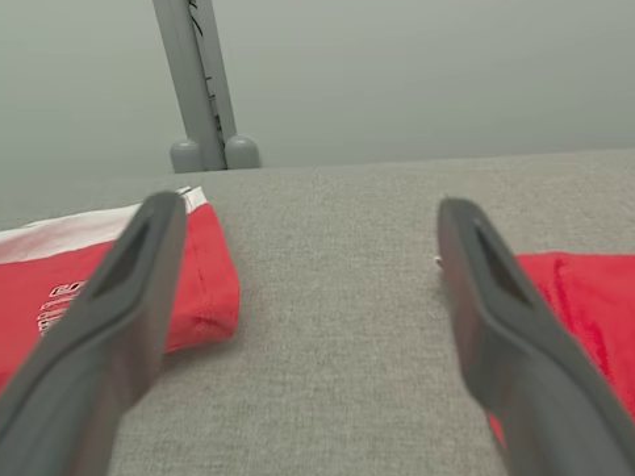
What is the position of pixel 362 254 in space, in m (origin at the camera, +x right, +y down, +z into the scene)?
(0.024, 0.008, 0.355)

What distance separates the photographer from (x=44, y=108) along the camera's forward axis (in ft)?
2.526

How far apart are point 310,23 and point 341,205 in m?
0.342

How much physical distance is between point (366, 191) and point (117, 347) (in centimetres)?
35.1

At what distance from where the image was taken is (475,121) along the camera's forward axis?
720 mm

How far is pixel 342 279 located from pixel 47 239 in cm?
18.1

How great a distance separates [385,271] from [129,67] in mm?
511

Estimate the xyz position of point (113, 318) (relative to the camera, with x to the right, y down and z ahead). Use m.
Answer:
(-0.025, 0.010, 0.080)

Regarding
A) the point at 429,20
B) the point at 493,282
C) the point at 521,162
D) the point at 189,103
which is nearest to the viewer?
the point at 493,282

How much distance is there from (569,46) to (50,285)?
559mm

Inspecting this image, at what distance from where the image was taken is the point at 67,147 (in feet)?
2.633

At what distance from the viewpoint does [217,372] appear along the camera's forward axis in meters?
0.292

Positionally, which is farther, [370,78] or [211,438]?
[370,78]

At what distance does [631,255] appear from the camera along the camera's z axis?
31.7cm

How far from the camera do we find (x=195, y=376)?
0.957 feet

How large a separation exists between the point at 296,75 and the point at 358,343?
476mm

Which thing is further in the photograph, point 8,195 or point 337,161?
point 337,161

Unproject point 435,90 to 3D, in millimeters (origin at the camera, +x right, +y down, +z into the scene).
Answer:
(131, -166, 704)

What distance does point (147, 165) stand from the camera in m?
0.797

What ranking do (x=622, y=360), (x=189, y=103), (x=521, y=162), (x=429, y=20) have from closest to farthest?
(x=622, y=360)
(x=521, y=162)
(x=429, y=20)
(x=189, y=103)

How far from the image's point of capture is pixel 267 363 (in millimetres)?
294

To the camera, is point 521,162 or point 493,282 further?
point 521,162

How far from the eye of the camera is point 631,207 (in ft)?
1.226
